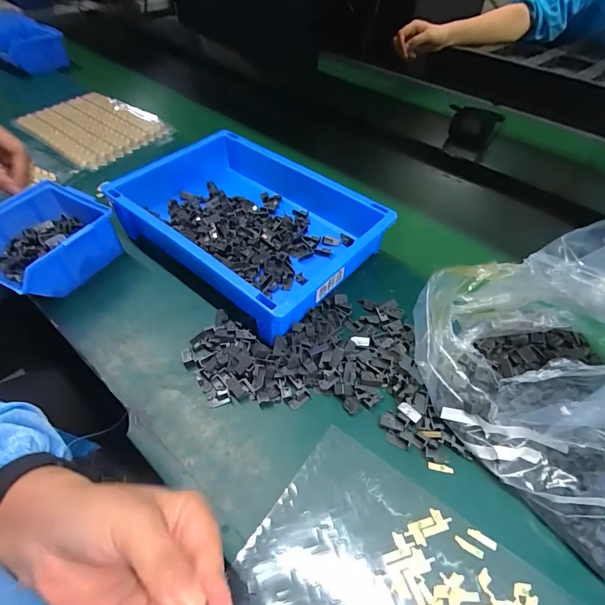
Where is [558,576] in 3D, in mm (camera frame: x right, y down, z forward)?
(195, 209, 286)

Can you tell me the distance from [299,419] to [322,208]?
32.5cm

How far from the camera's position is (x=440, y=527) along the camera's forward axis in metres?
0.303

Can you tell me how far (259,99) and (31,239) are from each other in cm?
68.4

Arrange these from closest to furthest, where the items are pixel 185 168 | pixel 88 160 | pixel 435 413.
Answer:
pixel 435 413 < pixel 185 168 < pixel 88 160

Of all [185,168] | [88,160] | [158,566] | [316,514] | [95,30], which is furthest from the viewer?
[95,30]

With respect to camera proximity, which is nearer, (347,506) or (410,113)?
(347,506)

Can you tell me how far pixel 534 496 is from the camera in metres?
0.305

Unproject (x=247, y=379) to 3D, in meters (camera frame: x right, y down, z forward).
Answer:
(-0.054, 0.076, 0.372)

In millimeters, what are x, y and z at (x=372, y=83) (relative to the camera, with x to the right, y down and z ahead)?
(175, -551, 945)

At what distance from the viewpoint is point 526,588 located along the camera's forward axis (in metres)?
0.279

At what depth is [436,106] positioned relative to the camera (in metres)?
0.872

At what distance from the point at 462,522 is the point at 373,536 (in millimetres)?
74

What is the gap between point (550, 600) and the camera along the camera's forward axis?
27.5cm

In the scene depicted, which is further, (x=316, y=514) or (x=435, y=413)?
(x=435, y=413)

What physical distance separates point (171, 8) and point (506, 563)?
5.593ft

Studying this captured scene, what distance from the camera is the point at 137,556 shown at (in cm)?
17.1

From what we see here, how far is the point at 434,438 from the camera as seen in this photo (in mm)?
340

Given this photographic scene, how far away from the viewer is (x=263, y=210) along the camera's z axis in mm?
524

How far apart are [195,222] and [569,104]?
80.6cm

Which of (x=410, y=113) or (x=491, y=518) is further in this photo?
(x=410, y=113)

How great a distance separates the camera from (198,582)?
0.165 m

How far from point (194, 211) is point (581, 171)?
0.791 metres
